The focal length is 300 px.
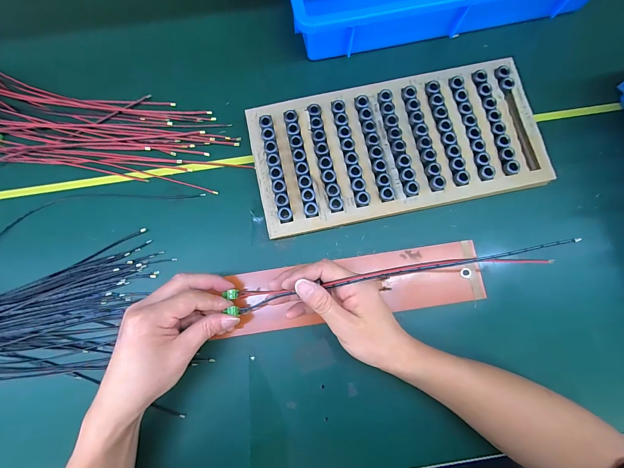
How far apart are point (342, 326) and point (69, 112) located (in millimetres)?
457

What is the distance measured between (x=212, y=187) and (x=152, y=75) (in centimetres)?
18.8

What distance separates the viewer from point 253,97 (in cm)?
41.6

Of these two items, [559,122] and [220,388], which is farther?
[559,122]

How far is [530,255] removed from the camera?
1.264ft

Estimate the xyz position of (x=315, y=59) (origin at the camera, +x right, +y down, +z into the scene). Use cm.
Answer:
(0.5, -24.4, 42.0)

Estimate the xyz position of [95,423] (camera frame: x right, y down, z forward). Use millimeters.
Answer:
(-186, 163, 259)

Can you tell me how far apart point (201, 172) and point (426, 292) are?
0.325 m

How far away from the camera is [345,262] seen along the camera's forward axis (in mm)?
368

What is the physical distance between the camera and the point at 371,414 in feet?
1.134

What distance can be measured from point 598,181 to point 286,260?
0.409m

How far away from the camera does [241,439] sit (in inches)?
13.41

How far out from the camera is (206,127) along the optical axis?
40.5 cm

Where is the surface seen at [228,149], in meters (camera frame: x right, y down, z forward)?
(-0.113, -0.113, 0.403)

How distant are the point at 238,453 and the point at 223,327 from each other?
0.154 m

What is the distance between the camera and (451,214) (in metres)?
0.383

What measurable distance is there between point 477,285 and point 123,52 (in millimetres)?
572

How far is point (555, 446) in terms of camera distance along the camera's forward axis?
0.267 m

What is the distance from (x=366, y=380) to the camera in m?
0.350
